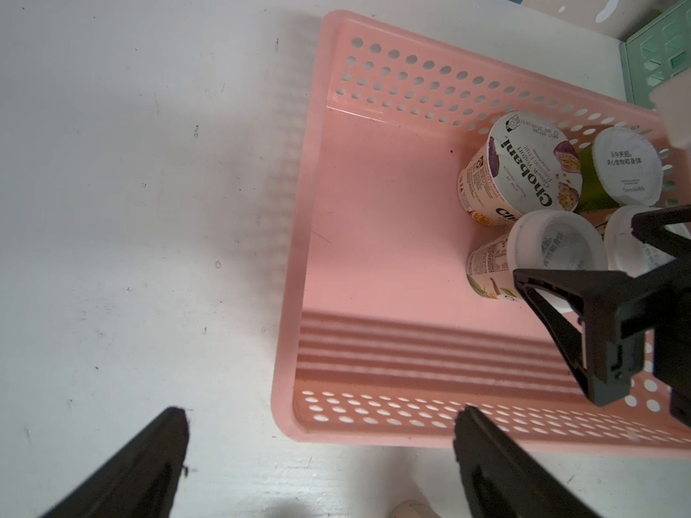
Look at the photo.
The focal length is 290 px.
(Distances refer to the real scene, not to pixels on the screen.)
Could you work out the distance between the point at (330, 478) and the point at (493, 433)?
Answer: Just about 18.6cm.
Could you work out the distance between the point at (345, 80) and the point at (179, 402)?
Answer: Just about 27.0cm.
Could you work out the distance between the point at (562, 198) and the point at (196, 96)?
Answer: Just about 32.2cm.
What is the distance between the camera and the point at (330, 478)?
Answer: It's about 22.4cm away.
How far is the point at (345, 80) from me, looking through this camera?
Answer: It's about 24.4cm away.
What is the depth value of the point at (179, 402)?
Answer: I'd say 20.2cm.
